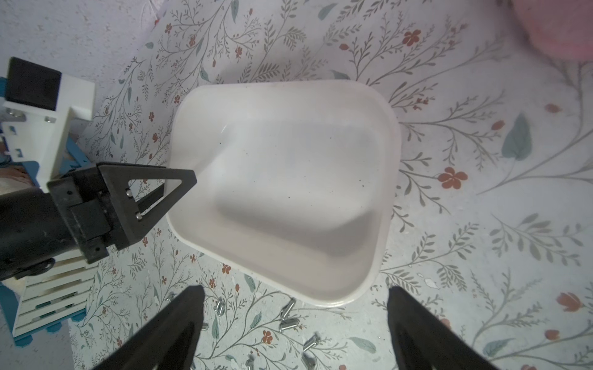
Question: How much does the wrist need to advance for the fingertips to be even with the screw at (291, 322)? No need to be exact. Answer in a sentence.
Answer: The forward offset of the screw at (291, 322) from the gripper's fingertips along the gripper's pointing direction is 84 mm.

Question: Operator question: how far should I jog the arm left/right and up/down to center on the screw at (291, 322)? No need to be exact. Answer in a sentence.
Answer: Centering the claw on the screw at (291, 322) means moving it 4 mm to the left and 158 mm down.

